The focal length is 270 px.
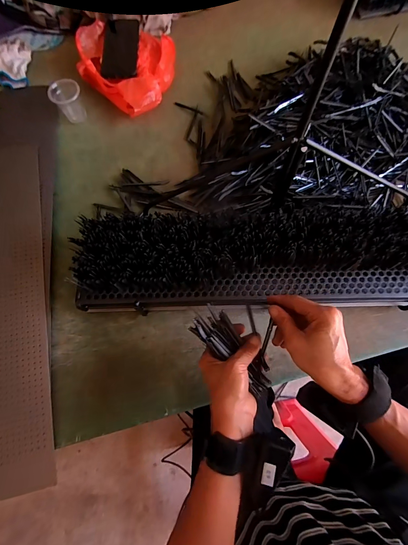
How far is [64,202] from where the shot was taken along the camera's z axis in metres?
0.541

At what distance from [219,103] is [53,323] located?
566 mm

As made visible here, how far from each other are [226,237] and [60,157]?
43.0 cm

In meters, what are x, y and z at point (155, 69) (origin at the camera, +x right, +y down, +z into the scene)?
(-0.106, -0.444, 0.593)

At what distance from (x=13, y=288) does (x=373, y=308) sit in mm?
615

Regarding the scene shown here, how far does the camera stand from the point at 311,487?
38.2 cm

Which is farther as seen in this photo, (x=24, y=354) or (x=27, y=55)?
(x=27, y=55)

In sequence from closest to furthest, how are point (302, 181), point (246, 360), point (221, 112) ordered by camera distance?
point (246, 360) < point (302, 181) < point (221, 112)

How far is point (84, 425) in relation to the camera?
41.1 cm

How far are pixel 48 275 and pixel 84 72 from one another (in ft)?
1.546

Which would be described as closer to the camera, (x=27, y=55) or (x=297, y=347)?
(x=297, y=347)

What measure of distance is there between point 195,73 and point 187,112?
0.120 meters

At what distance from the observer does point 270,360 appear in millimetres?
438

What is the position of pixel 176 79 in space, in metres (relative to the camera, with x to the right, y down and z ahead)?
(-0.065, -0.456, 0.638)

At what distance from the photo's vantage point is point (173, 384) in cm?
42.9

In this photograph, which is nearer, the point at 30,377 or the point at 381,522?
the point at 381,522

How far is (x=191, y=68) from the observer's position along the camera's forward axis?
645mm

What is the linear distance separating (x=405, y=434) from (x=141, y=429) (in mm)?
846

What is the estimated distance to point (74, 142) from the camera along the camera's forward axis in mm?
585

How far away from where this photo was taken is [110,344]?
1.480 ft

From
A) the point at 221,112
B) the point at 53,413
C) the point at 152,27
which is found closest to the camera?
the point at 53,413

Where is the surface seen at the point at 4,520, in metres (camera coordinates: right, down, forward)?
(-0.607, 0.754, 0.824)

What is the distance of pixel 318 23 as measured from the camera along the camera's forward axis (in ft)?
2.161
